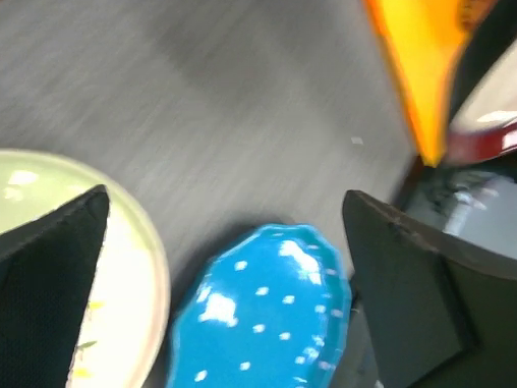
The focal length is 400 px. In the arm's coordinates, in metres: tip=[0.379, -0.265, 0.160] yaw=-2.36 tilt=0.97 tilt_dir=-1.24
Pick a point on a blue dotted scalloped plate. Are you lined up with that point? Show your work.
Blue dotted scalloped plate: at (263, 321)
Spot straight below the gripper: (116, 165)
Offset right in the image ≈ 0.126 m
Offset up in the image ≈ -0.142 m
Image right, in the arm's axes = (cos(yaw), sin(yaw)) = (cos(-2.36), sin(-2.36)) = (-0.710, -0.704)
Image up, in the arm's axes = (-sin(yaw), cos(yaw)) = (0.704, -0.710)
Move = offset right × image right + offset up × image up = 0.126 × (-0.710, -0.704) + (-0.142) × (0.704, -0.710) = (-0.189, 0.012) m
New position = tip + move = (0.379, -0.265) + (-0.189, 0.012) = (0.190, -0.253) m
Distance to move = √((-0.189)² + 0.012²) = 0.189 m
Lined up (within 0.02 m)? 0.189 ≥ 0.02, so no
